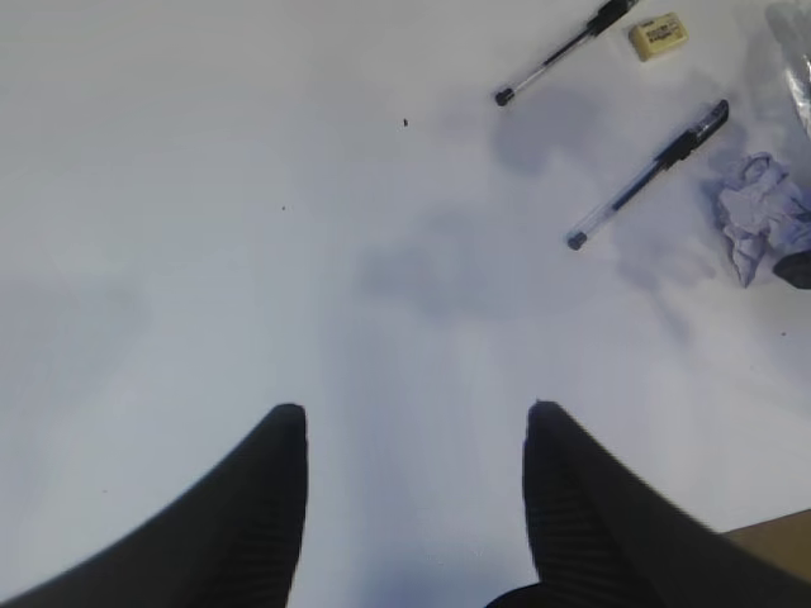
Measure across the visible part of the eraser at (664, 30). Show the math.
Real size ≈ 3.7 cm
Edge pixels: (634, 47), (682, 22)
Apparent size = √((682 − 634)² + (47 − 22)²) = 54 px
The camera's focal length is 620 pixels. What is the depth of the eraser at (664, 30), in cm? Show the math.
Depth = focal length × real size ÷ apparent size = 620 × 3.7 ÷ 54 = 42.5 cm
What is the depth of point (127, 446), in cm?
30.6
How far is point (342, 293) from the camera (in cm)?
34.1
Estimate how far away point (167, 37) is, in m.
0.35
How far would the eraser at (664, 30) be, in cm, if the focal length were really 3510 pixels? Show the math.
Depth = focal length × real size ÷ apparent size = 3510 × 3.7 ÷ 54 = 240.5 cm
